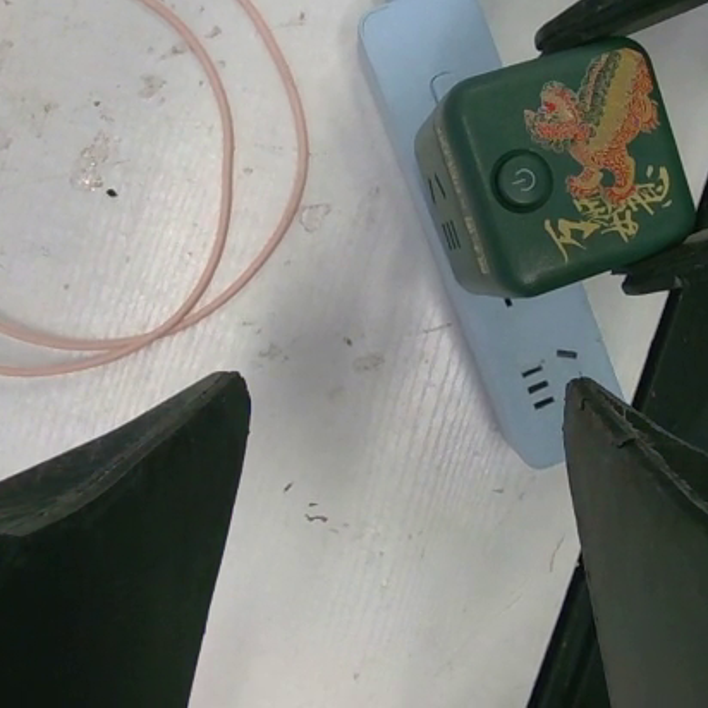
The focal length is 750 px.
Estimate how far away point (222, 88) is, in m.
0.268
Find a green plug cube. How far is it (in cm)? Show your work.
Position in the image: (547, 141)
Opposite edges: (517, 65), (586, 278)
Apparent size = √((586 − 517)² + (278 − 65)²) = 224 px
Actual size ≈ 5.4 cm
Distance from the camera = focal length × actual size ÷ apparent size = 750 × 5.4 ÷ 224 = 18.1 cm
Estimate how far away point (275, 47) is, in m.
0.271
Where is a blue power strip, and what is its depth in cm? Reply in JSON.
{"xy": [531, 337], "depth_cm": 26.9}
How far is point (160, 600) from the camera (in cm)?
10.3
